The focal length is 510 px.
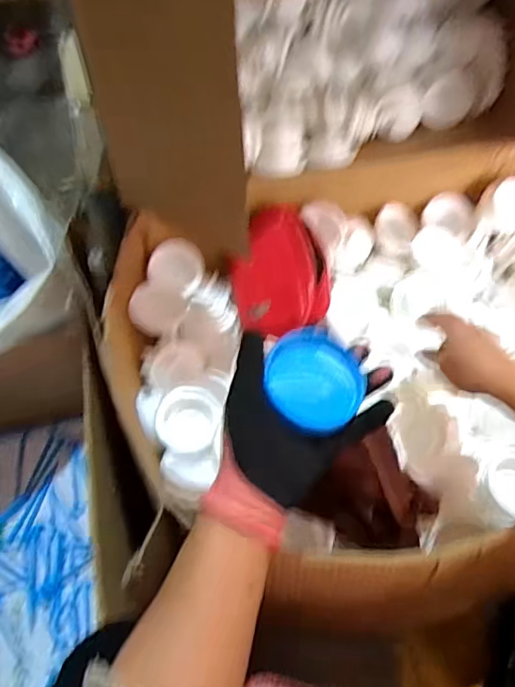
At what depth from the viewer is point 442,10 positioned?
738 millimetres

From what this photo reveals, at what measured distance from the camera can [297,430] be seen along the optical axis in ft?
1.233

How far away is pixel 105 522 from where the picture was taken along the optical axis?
59.9cm

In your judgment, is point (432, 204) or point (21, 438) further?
point (21, 438)

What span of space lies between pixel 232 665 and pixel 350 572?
6.70 inches

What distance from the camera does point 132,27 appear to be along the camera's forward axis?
1.765 ft

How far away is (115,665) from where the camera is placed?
32.2 centimetres

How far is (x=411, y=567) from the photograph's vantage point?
0.460 m

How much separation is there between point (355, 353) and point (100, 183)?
1.754 feet

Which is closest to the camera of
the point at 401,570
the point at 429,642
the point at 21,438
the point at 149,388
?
the point at 401,570

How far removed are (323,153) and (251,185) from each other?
11.5 cm

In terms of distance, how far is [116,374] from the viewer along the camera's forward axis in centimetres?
56.2

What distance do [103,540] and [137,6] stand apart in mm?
585

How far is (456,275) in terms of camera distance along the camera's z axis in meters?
0.721

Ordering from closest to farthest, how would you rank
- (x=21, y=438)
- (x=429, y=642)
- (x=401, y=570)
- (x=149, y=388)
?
(x=401, y=570) → (x=149, y=388) → (x=429, y=642) → (x=21, y=438)

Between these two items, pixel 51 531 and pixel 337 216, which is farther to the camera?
pixel 51 531

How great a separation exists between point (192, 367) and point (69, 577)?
420 millimetres

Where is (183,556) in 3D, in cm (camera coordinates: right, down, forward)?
(-5.1, 14.7, 35.0)

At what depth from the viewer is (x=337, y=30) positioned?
747mm

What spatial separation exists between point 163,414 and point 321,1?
2.089 ft

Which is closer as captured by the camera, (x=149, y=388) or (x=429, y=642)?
(x=149, y=388)

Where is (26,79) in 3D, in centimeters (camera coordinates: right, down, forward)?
(-70.8, -80.8, 155.4)

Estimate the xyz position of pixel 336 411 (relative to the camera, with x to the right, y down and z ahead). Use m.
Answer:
(0.061, 0.052, 0.392)
